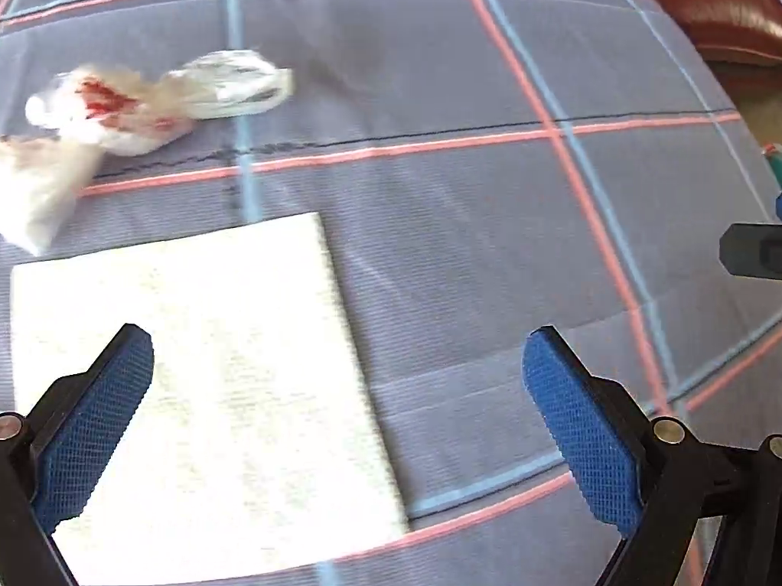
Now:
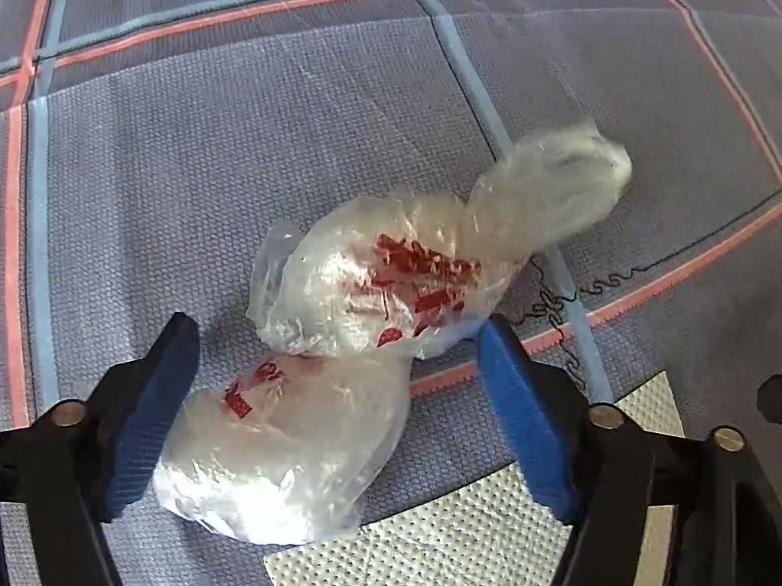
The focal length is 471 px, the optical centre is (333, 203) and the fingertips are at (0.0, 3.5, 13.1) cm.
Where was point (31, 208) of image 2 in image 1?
out of view
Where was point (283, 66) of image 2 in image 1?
[122, 24]
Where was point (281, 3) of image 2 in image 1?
out of view
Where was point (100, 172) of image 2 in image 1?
[12, 76]
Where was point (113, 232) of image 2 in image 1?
[9, 104]
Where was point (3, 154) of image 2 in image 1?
out of view
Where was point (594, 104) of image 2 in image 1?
[325, 46]
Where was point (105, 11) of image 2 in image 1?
out of view
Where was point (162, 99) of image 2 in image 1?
[54, 41]
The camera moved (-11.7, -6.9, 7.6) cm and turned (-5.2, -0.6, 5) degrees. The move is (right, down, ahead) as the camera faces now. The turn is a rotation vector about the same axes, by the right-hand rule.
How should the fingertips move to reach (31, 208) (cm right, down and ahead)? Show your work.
Same point in image 1: out of view, so can't triangulate
Depth ≈ 13.8 cm
Right of the camera ≈ -10.4 cm
Down from the camera ≈ 0.2 cm
From the fingertips = (right, down, depth) - fingertips = (-10.4, 0.2, 13.8) - (0.0, 3.5, 13.1) = (-10.4, -3.3, 0.7) cm
Would the fingertips close on that exact spot? no
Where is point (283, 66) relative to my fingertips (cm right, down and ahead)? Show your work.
Same point in image 1: (122, 24)
Lens distortion: too large to triangulate
Depth ≈ 16.6 cm
Right of the camera ≈ -1.8 cm
Down from the camera ≈ -5.0 cm
From the fingertips = (right, down, depth) - fingertips = (-1.8, -5.0, 16.6) - (0.0, 3.5, 13.1) = (-1.8, -8.5, 3.5) cm
Would the fingertips close on that exact spot? no
